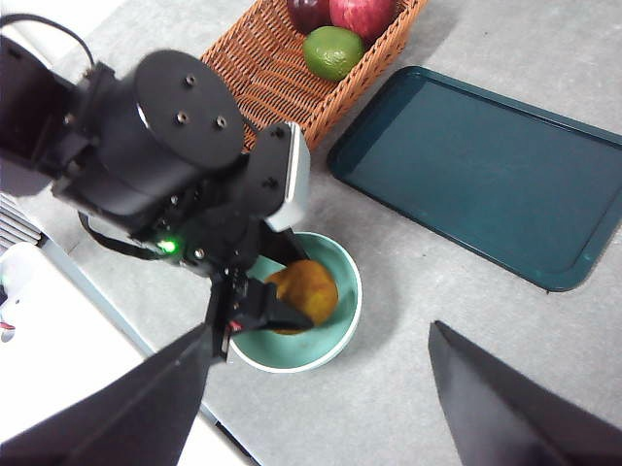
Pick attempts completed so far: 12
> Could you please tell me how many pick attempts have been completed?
12 pick attempts
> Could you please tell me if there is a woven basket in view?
Yes, there is a woven basket at the top of the photo.
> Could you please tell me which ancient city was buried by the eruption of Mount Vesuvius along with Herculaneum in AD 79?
The ancient Roman city of Pompeii was buried by that eruption.
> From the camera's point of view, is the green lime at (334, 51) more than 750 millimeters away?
no
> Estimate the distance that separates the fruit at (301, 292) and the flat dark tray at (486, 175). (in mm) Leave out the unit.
213
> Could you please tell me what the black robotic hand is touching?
It is touching a round, brownish-orange item in a light green bowl.
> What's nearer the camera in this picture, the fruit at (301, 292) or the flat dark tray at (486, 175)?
fruit
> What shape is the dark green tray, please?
Rectangular with rounded corners
